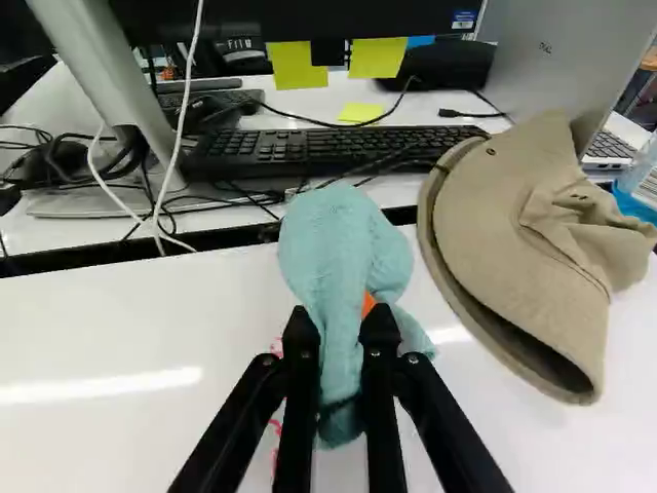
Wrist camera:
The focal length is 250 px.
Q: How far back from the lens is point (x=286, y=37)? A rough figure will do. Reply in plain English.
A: The camera is 271 millimeters from point (x=286, y=37).
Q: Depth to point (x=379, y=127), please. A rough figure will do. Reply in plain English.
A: It's 379 millimeters away.
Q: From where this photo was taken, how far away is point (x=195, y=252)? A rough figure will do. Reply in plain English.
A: It's roughly 265 millimeters from the lens.
